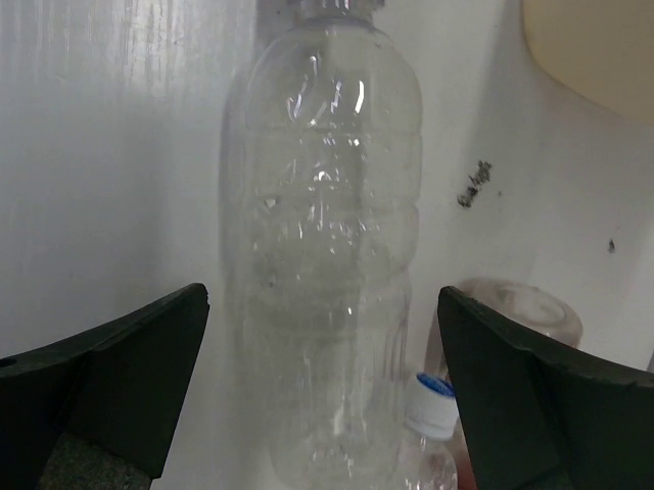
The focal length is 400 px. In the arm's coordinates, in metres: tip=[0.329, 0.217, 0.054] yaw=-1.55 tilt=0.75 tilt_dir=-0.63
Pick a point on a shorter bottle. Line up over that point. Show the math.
Shorter bottle: pixel (425, 463)
Spot straight below the gripper: (279, 260)
Gap right in the picture ≈ 0.072 m
Gap up in the picture ≈ -0.128 m
Picture right, in the arm's axes = (cos(yaw), sin(yaw)) = (cos(-1.55), sin(-1.55)) = (0.021, -1.000)
Picture up, in the arm's axes = (-sin(yaw), cos(yaw)) = (1.000, 0.021)
Move = gap right × picture right + gap up × picture up = 0.072 × (0.021, -1.000) + (-0.128) × (1.000, 0.021) = (-0.126, -0.075) m
Target = tip + move = (0.329, 0.217) + (-0.126, -0.075) = (0.203, 0.142) m
Length of the move = √((-0.126)² + (-0.075)²) = 0.147 m
Lined up already (within 0.02 m)? 0.147 ≥ 0.02, so no
